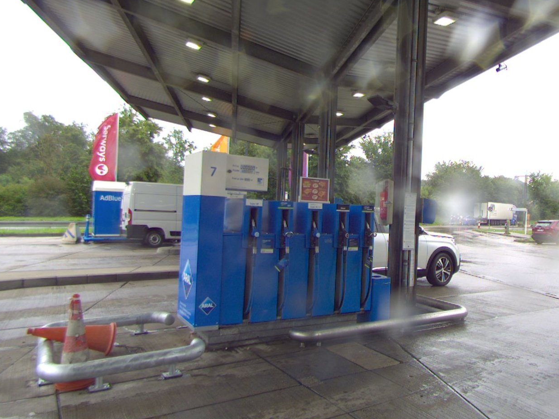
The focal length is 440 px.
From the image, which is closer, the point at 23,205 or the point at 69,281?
the point at 69,281

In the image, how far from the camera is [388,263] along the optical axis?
6.23 meters

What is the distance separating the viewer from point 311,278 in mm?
5300

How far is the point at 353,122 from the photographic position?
19.2m

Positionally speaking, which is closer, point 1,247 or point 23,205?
point 1,247

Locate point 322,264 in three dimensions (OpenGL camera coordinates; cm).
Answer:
(53, -65, -541)

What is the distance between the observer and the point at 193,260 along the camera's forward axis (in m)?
4.66

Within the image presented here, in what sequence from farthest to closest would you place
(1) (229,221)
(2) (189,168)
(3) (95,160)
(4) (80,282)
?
(3) (95,160), (4) (80,282), (1) (229,221), (2) (189,168)

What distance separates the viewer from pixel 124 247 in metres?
16.3

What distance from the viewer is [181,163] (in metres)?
5.04

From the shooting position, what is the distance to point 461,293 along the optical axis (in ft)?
25.4

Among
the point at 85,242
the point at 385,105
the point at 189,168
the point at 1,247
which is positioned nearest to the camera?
the point at 189,168

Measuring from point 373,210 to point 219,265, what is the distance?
260 cm

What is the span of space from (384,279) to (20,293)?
231 inches

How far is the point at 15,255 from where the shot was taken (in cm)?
1371

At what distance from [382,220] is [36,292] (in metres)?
5.94

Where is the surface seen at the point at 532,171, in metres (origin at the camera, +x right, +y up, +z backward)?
(44.13, 6.41, -73.26)

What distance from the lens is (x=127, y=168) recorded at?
1659 inches

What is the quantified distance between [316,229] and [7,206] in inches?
1625

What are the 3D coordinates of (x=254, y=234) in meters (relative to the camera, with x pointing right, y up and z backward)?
(-0.27, -0.26, -4.96)

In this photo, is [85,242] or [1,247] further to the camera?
[85,242]

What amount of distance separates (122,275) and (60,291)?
1.44 meters

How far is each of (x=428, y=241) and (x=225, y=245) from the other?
17.7 ft
